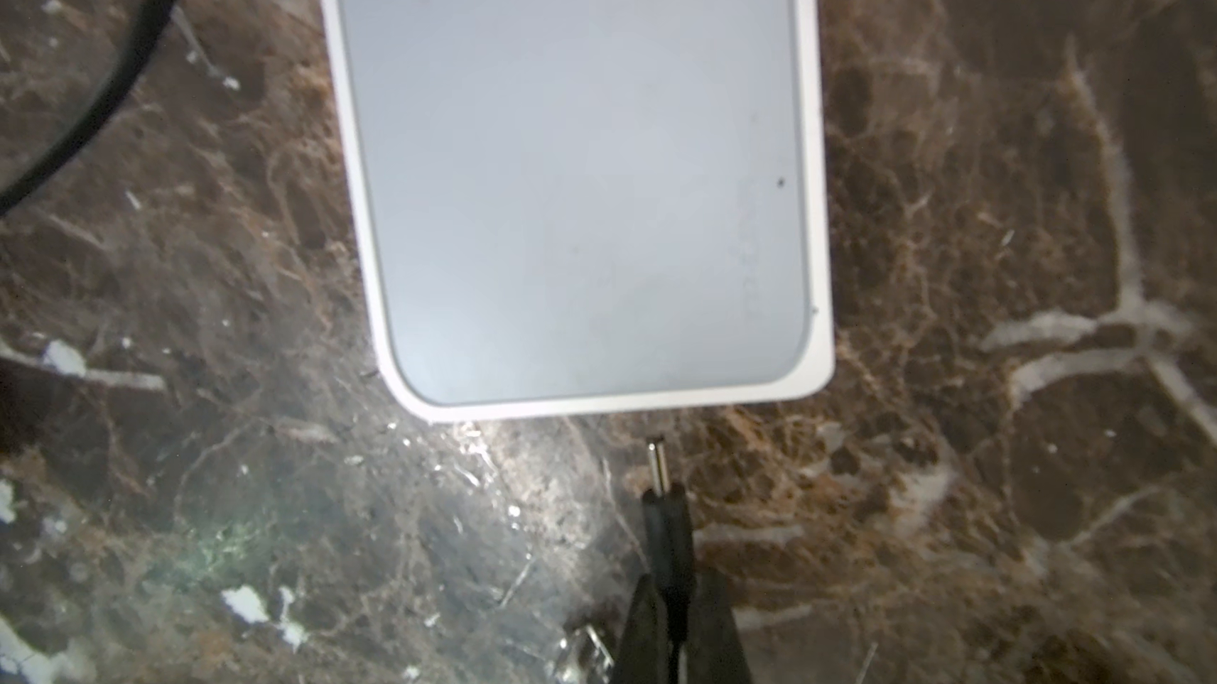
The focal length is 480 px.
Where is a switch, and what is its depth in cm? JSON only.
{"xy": [574, 160], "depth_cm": 7.0}
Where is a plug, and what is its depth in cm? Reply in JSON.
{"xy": [666, 515], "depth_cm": 9.1}
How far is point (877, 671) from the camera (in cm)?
9.7
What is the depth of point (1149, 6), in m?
0.079
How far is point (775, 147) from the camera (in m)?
0.067
